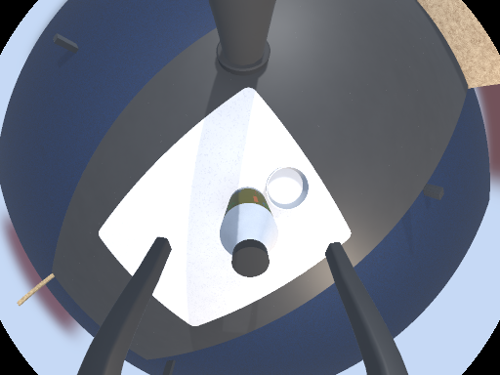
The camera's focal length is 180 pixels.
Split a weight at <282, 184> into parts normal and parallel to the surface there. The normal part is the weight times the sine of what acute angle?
90°
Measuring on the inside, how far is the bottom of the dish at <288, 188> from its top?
0.7 in
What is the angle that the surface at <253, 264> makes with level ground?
0°
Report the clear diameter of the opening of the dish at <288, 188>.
2.6 in
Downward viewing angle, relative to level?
79°
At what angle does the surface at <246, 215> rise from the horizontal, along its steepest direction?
61°
